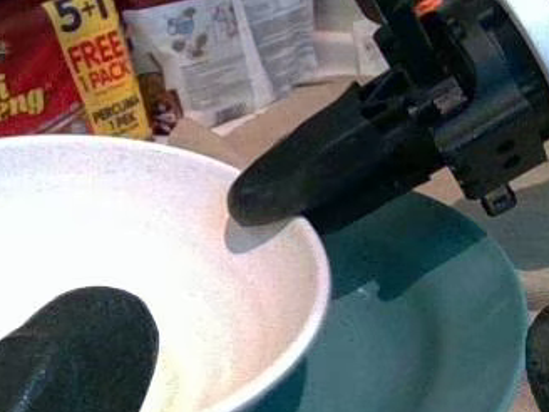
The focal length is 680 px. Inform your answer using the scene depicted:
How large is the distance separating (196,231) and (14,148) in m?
0.070

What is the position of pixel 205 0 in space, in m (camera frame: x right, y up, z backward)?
(-0.049, 0.145, -0.498)

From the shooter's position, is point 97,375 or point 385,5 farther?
point 385,5

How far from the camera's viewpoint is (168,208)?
24.7 centimetres

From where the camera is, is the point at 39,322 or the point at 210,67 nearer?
the point at 39,322

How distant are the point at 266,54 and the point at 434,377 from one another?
1.253 ft

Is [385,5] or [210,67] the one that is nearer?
[385,5]

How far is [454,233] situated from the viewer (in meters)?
0.254

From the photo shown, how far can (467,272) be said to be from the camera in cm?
23.8

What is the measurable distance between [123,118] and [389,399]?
1.128ft

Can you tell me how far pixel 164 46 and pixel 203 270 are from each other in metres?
0.303

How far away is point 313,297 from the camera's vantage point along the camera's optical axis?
186mm

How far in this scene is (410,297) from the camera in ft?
0.814

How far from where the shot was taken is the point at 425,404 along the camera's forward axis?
0.652ft

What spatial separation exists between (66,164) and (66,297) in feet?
0.546

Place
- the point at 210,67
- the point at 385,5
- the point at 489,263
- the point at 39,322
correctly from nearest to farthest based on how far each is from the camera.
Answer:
1. the point at 39,322
2. the point at 385,5
3. the point at 489,263
4. the point at 210,67

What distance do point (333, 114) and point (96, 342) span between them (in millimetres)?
155

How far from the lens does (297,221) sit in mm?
227

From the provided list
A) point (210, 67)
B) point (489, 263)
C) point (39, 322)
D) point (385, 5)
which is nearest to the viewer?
point (39, 322)

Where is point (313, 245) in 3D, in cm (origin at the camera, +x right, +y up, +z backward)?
(1.2, -1.3, -21.1)

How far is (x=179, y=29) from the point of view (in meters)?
0.496

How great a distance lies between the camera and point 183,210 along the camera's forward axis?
0.806ft

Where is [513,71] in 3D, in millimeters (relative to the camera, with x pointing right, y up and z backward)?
(69, 39, -201)
